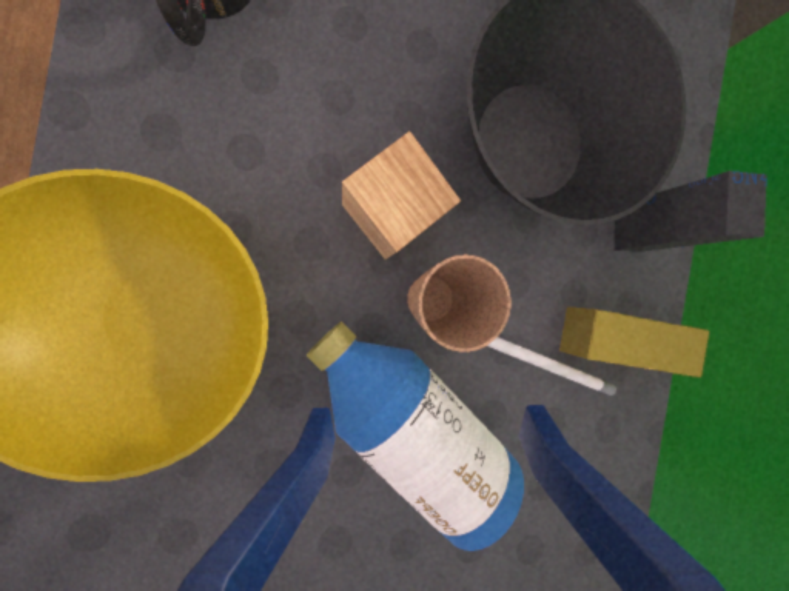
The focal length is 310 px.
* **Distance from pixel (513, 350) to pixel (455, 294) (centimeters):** 6.5
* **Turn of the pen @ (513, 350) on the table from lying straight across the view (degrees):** 22
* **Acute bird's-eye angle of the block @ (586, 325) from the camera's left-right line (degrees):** 10
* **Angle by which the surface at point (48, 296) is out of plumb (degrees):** 47
